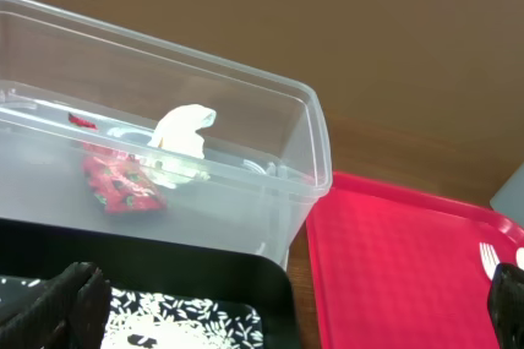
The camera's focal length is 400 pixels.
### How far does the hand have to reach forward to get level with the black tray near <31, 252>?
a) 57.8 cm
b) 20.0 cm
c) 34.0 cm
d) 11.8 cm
d

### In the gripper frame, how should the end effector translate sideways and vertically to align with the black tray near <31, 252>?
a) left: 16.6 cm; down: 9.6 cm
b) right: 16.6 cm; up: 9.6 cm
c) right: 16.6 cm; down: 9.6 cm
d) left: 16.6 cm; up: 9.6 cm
a

